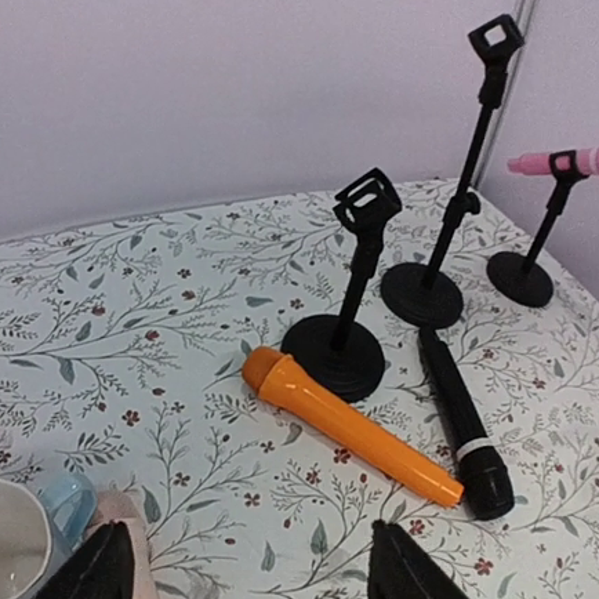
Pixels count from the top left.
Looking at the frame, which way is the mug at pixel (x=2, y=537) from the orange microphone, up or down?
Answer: down
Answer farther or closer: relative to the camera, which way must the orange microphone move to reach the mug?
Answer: closer
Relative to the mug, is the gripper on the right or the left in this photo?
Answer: right
